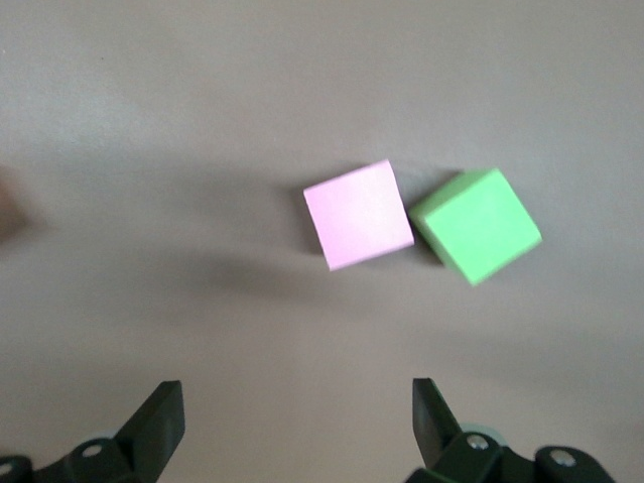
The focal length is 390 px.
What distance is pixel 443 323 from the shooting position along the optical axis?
340 millimetres

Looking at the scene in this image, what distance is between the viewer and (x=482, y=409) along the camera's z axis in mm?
349

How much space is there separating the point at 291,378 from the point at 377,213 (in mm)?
176

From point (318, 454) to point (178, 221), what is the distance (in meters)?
0.245

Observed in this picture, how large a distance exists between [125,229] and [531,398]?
0.389 m

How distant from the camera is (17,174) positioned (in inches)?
12.97

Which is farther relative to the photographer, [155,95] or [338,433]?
[338,433]

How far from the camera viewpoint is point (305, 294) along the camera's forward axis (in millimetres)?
338

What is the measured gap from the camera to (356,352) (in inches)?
13.54

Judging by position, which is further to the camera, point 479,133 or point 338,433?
point 338,433

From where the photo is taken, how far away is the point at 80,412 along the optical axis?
1.163ft

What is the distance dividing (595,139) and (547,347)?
18.1 centimetres

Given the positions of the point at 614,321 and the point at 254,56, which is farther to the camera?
the point at 614,321

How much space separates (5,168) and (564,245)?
48.0 cm

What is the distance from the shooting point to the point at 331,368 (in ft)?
1.136

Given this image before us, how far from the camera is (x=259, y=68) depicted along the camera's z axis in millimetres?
315

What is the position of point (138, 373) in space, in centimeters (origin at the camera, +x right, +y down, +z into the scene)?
(-16.5, 11.9, 34.9)

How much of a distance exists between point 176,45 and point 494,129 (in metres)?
0.267

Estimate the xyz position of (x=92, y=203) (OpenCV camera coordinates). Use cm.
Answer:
(-19.6, -3.3, 33.1)

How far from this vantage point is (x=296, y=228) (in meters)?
0.331

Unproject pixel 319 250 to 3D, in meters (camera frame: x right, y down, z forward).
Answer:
(-0.002, 0.008, 0.333)
